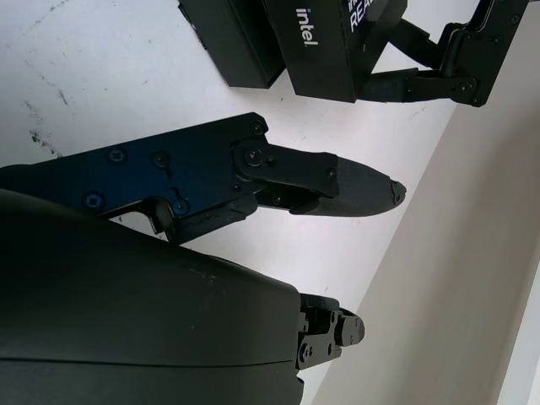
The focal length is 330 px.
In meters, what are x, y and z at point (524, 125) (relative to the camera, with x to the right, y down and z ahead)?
(0.763, -0.240, 1.014)

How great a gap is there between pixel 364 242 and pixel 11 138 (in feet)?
1.692

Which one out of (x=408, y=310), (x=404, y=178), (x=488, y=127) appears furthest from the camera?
(x=488, y=127)

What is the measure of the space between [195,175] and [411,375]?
84.0 cm

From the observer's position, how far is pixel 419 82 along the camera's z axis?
0.229 m

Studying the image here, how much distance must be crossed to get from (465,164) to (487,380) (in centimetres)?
60.0

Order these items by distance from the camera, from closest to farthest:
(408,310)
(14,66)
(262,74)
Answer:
(14,66), (262,74), (408,310)

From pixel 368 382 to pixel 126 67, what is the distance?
79.7 cm

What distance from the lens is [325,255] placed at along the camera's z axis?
45.9 cm

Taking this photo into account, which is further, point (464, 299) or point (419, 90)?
point (464, 299)

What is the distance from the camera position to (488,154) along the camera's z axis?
40.04 inches

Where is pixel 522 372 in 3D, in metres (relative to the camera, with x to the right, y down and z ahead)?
(0.412, 0.284, 0.552)

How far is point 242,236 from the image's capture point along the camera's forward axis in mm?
299

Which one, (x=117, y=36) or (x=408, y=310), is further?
(x=408, y=310)

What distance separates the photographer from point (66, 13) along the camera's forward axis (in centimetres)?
14.8

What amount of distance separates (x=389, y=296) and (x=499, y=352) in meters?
0.261

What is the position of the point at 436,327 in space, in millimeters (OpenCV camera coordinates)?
(385, 301, 795)

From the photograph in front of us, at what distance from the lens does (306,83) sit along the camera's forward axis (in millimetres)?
209

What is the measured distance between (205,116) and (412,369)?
775mm

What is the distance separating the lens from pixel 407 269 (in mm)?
841

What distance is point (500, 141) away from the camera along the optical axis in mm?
1021

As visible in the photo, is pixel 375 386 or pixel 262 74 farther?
pixel 375 386

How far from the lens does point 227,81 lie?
22.3 centimetres
